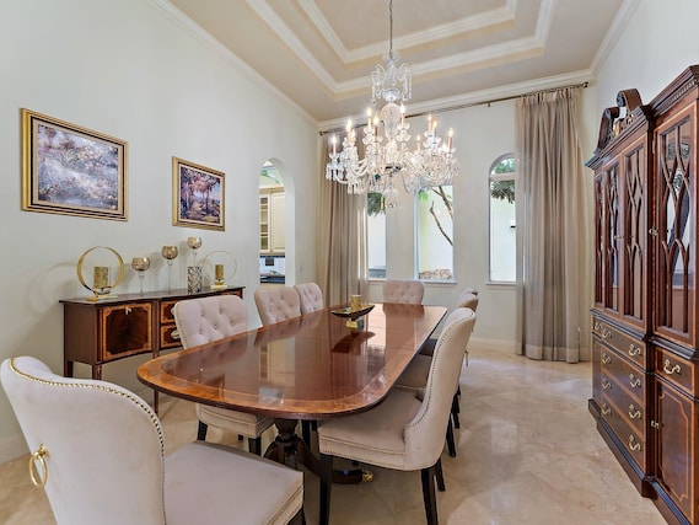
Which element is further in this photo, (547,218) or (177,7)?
(547,218)

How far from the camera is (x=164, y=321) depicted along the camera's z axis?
2550 millimetres

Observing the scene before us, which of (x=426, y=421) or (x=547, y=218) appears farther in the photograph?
(x=547, y=218)

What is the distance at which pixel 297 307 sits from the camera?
3.01 m

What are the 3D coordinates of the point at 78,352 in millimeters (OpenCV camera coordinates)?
(-1782, 587, 2223)

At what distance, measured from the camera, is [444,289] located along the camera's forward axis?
16.4 feet

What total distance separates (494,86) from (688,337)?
3.98 meters

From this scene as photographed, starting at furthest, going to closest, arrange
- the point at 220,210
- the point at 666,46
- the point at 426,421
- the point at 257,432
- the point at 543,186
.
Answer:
1. the point at 543,186
2. the point at 220,210
3. the point at 666,46
4. the point at 257,432
5. the point at 426,421

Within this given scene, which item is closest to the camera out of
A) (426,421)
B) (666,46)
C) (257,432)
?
(426,421)

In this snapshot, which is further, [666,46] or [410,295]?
[410,295]

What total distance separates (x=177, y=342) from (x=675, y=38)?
4.15 metres

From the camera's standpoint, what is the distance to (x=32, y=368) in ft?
2.59

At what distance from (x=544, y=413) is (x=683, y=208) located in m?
1.86

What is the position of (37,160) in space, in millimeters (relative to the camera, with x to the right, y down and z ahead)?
(-1976, -645, 2134)

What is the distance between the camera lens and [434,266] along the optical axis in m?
5.19

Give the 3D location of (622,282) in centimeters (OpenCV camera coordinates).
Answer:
(163, 12, 219)

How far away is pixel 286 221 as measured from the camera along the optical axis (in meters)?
5.11

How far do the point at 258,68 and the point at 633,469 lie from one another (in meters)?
4.71

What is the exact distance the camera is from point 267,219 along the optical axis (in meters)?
6.55

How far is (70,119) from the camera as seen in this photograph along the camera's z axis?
232 cm

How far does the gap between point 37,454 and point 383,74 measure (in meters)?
3.23

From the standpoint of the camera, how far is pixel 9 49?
2.01 meters

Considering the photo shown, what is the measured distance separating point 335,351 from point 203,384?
71 centimetres
